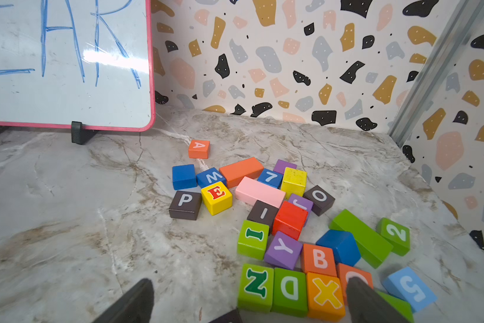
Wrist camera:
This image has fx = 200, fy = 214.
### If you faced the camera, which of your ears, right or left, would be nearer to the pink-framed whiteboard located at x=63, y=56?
Right.

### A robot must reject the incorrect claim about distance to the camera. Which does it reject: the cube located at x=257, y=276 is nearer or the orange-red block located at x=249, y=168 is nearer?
The orange-red block is nearer.

